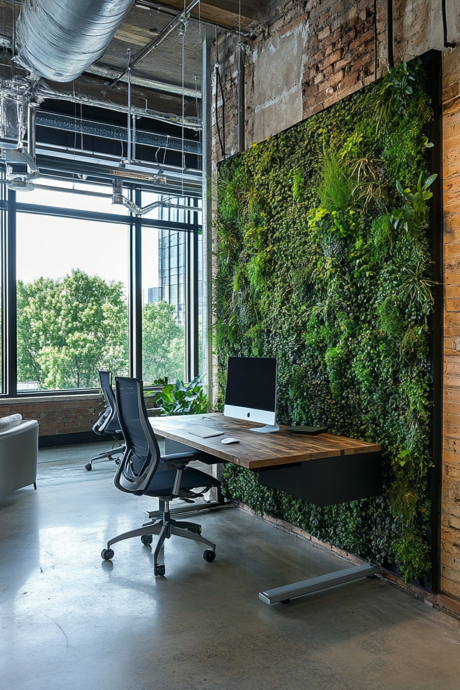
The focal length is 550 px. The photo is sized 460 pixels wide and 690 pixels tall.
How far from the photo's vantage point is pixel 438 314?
2957 mm

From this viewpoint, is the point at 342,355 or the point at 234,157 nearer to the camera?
the point at 342,355

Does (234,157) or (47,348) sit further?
(47,348)

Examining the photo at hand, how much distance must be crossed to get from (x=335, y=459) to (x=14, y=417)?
11.0 feet

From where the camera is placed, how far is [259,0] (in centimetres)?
443

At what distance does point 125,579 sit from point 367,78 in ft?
11.4

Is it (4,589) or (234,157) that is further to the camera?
(234,157)

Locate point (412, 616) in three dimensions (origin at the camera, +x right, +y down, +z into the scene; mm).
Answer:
(952, 1420, 2994)

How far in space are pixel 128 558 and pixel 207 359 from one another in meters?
2.07

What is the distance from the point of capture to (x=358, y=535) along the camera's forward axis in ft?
11.5

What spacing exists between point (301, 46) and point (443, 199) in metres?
1.93

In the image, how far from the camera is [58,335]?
7736 mm

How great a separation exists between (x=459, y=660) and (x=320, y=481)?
1022 millimetres

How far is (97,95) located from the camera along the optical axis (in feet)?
19.2

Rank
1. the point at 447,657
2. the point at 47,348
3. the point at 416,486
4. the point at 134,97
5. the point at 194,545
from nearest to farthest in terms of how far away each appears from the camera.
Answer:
the point at 447,657 < the point at 416,486 < the point at 194,545 < the point at 134,97 < the point at 47,348

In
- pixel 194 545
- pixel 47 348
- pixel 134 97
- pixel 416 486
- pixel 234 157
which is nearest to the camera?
pixel 416 486

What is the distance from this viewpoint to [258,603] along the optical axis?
3.11 meters

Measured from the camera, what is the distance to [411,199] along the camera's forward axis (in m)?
2.98

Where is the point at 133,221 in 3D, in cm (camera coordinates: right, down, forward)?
(-148, -189, 832)

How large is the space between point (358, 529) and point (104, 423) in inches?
139

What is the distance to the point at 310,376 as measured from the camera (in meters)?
3.89

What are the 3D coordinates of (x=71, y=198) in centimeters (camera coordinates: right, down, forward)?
(-227, -210, 774)

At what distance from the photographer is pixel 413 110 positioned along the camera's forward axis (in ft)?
9.72
